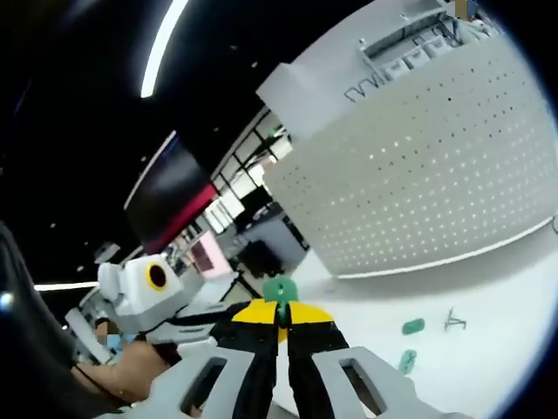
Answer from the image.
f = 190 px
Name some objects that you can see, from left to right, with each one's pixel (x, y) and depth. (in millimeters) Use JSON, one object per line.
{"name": "large black television", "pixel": [173, 189], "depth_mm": 669}
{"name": "large black television", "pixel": [259, 197], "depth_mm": 3149}

